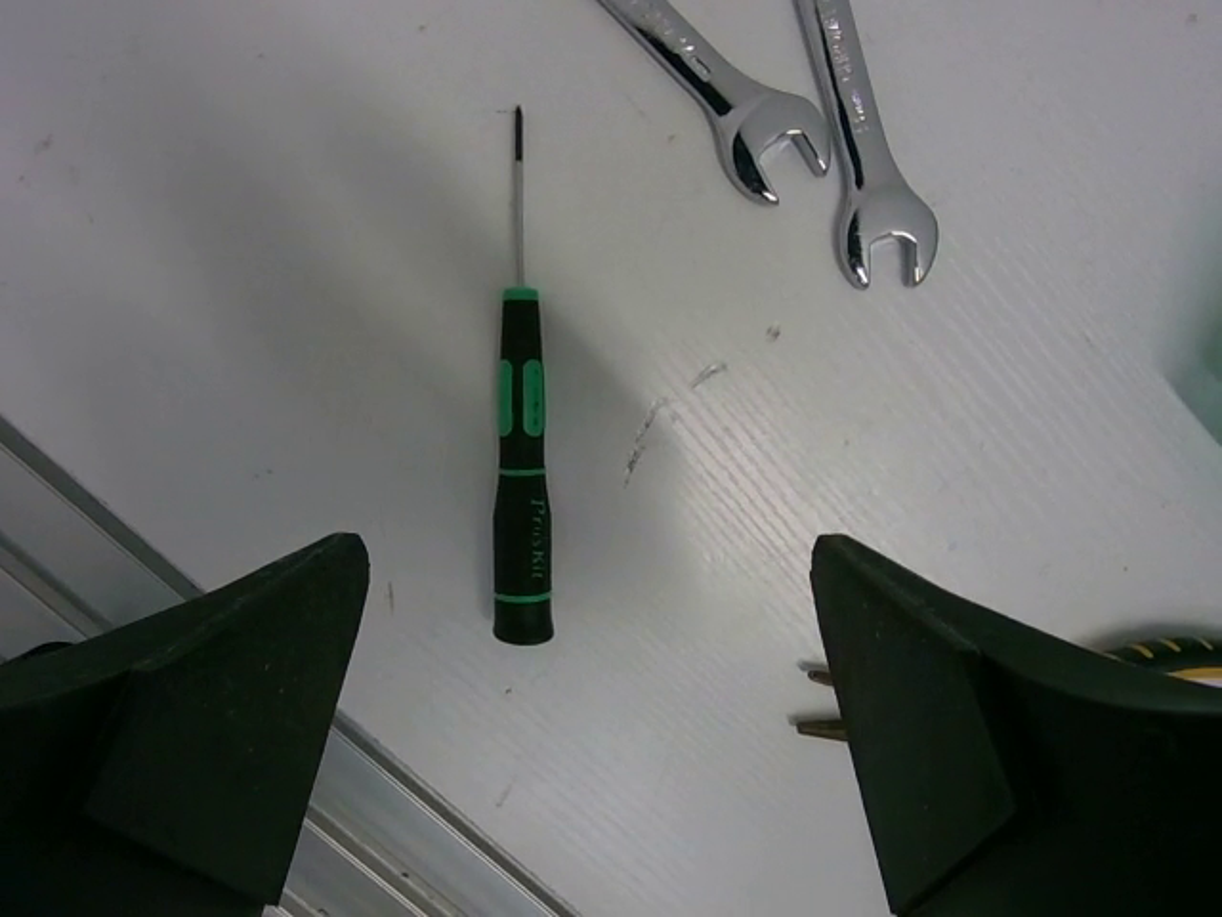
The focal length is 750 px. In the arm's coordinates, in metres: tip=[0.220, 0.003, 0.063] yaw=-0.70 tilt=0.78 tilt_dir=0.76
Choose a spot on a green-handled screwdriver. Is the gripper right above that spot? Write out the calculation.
Green-handled screwdriver: at (522, 488)
Where the gripper would land: (570, 501)
Gap right in the picture ≈ -0.014 m
Gap up in the picture ≈ 0.005 m
Picture right, in the arm's axes = (cos(yaw), sin(yaw)) = (cos(-0.70), sin(-0.70)) = (0.765, -0.644)
Picture up, in the arm's axes = (-sin(yaw), cos(yaw)) = (0.644, 0.765)
Move = gap right × picture right + gap up × picture up = -0.014 × (0.765, -0.644) + 0.005 × (0.644, 0.765) = (-0.007, 0.013) m
Target = tip + move = (0.220, 0.003) + (-0.007, 0.013) = (0.213, 0.016) m
Distance to move = √((-0.007)² + 0.013²) = 0.015 m
Lined up (within 0.02 m)? 0.015 < 0.02, so yes
